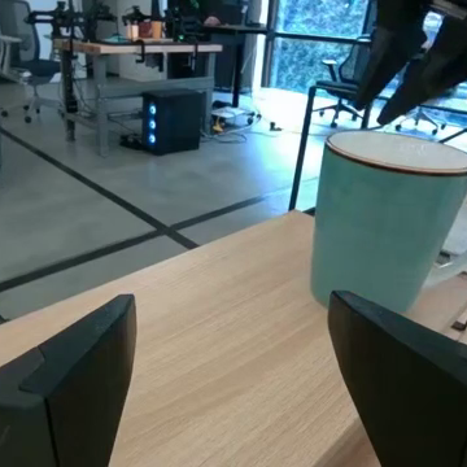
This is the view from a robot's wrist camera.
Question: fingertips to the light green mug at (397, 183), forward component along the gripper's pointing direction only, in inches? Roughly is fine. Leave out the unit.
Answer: 7

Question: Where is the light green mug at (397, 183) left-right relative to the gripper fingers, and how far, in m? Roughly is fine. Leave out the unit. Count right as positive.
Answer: 0.12

